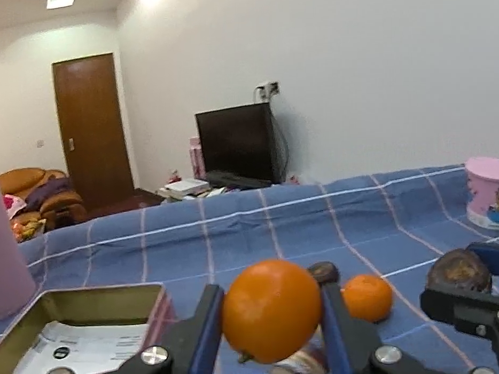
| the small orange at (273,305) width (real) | 3 cm |
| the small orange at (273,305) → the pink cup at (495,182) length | 41 cm |
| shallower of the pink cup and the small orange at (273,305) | the small orange |
